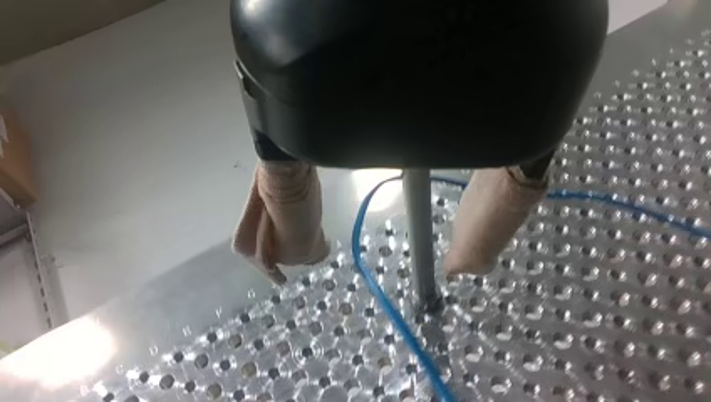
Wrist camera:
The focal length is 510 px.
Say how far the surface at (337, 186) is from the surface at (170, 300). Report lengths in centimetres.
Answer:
Around 12.9cm.
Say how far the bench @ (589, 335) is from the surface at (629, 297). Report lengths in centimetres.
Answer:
Around 3.3cm.
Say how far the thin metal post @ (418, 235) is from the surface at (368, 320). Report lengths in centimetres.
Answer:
Around 7.0cm.
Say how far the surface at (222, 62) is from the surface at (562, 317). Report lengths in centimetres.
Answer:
Around 177.9cm.
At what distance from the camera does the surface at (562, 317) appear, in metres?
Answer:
Looks like 0.265m.
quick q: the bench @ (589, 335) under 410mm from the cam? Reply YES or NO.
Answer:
YES
